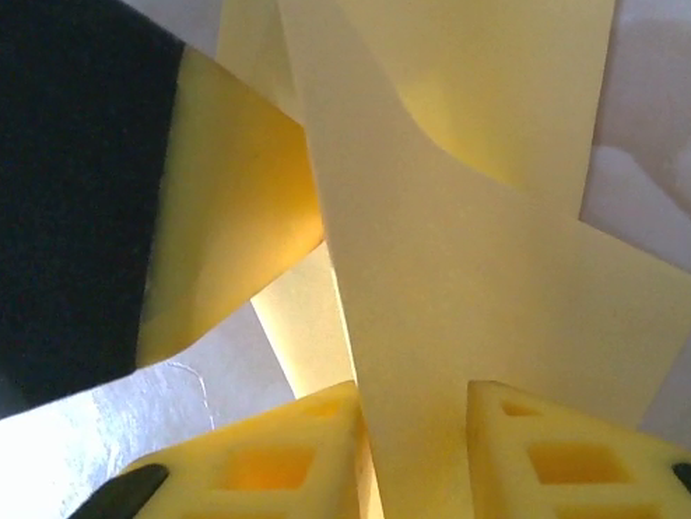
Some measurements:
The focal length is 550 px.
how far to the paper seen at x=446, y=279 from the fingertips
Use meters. The gap is 0.022 m.
